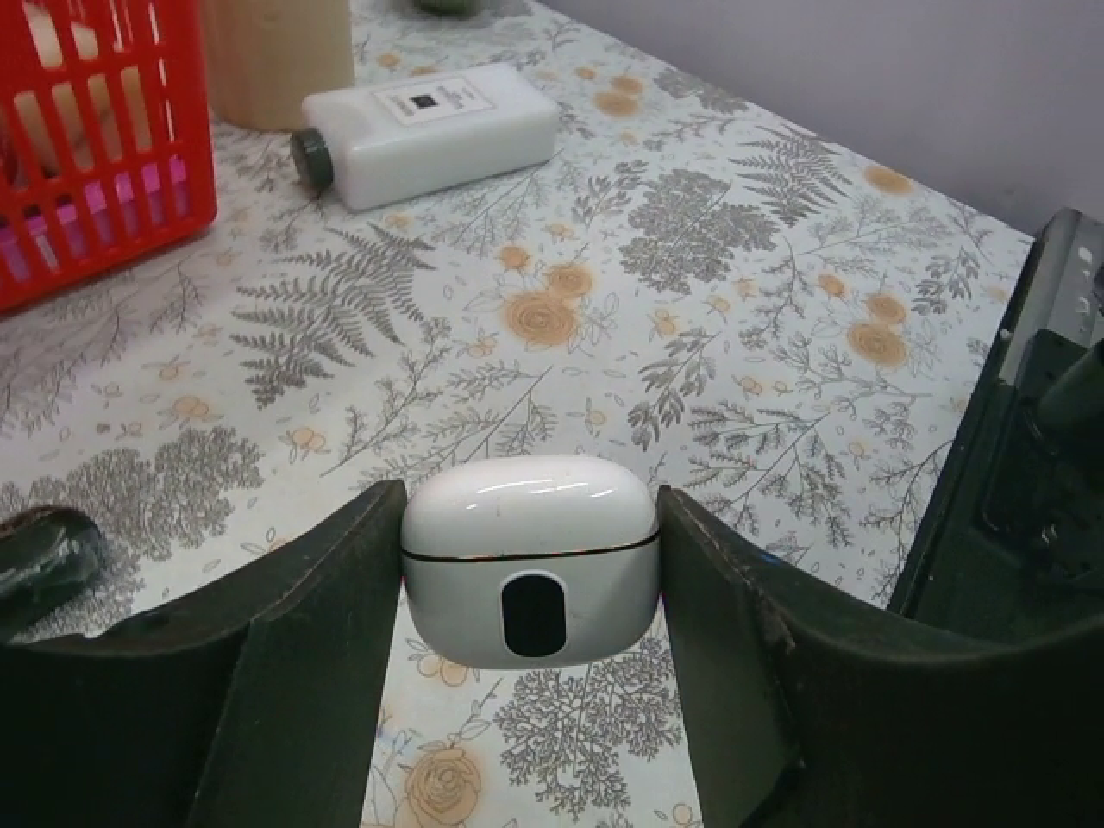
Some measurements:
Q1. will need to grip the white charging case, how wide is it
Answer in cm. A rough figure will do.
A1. 5 cm

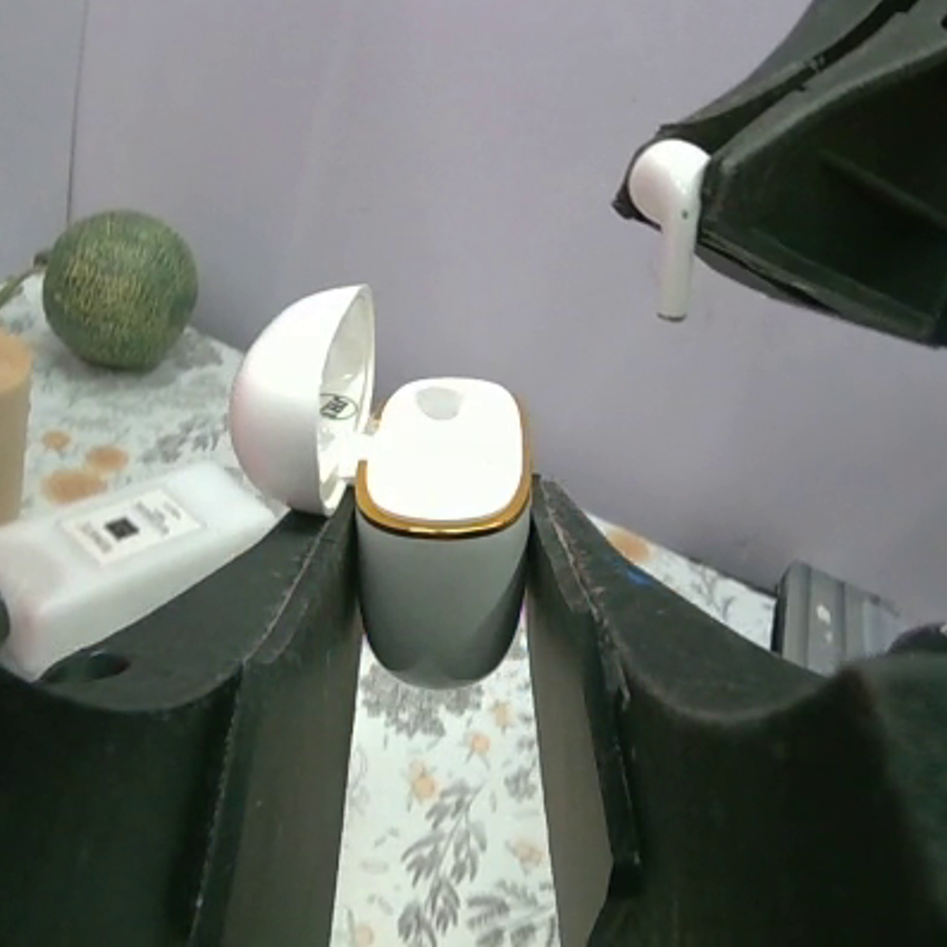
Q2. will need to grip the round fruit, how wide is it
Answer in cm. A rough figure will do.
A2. 11 cm

